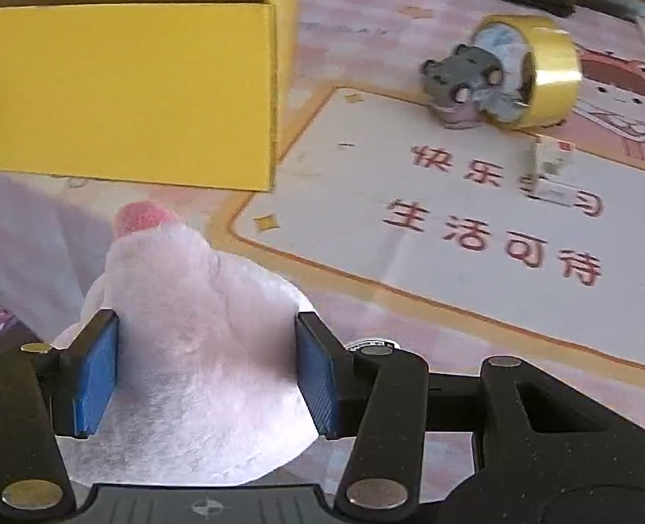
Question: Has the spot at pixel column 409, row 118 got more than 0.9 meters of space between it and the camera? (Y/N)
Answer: N

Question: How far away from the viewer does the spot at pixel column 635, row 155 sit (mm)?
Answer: About 417 millimeters.

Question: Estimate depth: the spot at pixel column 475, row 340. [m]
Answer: I'd say 0.288 meters.

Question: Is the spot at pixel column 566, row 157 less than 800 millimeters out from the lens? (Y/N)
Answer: Y

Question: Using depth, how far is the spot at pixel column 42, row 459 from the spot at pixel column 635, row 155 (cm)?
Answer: It comes to 46.6 centimeters.

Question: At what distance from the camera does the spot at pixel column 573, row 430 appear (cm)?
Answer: Roughly 8.2 centimeters.

